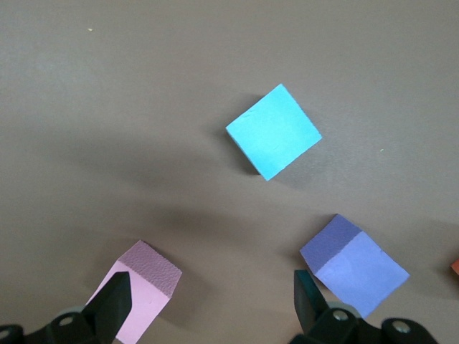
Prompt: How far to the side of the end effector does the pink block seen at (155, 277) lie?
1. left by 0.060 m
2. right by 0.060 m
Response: 1. left by 0.060 m

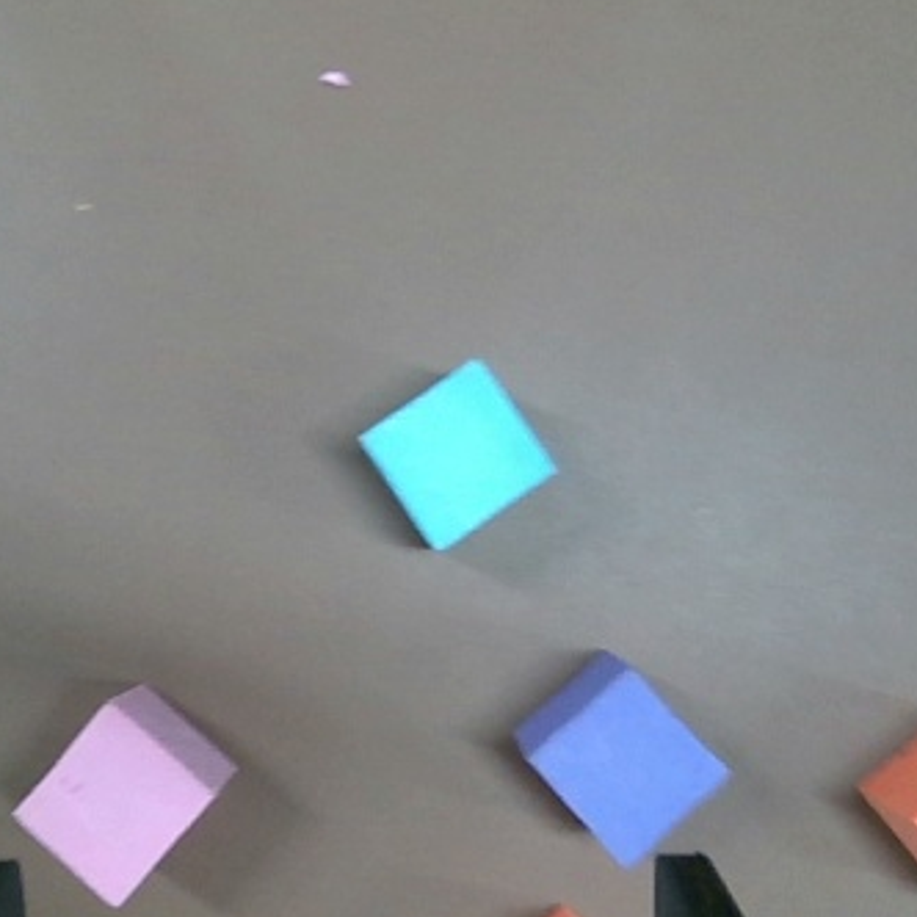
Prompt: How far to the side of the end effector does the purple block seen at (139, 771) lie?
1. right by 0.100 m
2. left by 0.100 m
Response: 2. left by 0.100 m

